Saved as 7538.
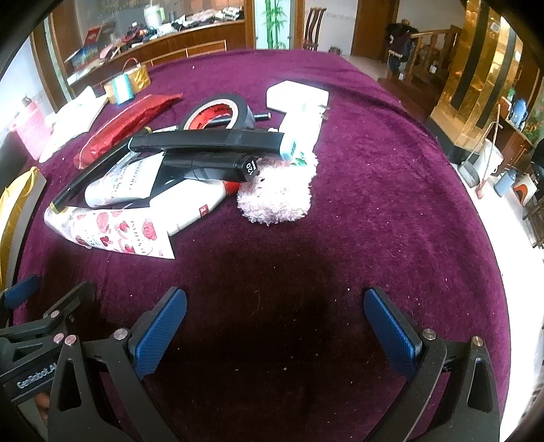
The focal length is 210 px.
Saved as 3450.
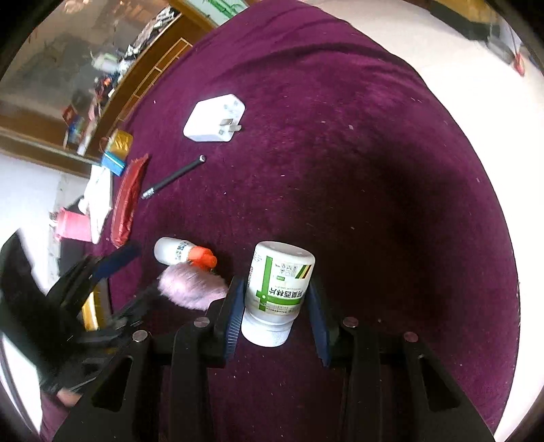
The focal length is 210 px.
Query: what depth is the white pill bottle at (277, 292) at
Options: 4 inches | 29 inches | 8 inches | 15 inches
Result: 4 inches
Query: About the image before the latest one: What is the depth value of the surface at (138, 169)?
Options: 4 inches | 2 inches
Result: 4 inches
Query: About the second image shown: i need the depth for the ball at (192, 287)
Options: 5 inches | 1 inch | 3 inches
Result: 5 inches
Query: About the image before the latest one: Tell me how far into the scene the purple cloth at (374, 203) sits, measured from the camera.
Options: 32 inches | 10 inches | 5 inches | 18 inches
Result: 5 inches
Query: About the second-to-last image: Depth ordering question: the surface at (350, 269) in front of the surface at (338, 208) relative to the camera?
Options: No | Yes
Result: Yes
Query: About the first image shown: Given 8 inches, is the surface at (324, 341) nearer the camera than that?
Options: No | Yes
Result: Yes
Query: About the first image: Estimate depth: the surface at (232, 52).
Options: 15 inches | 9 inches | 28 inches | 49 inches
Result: 15 inches
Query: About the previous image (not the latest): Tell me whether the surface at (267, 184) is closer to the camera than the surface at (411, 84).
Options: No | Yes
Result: Yes
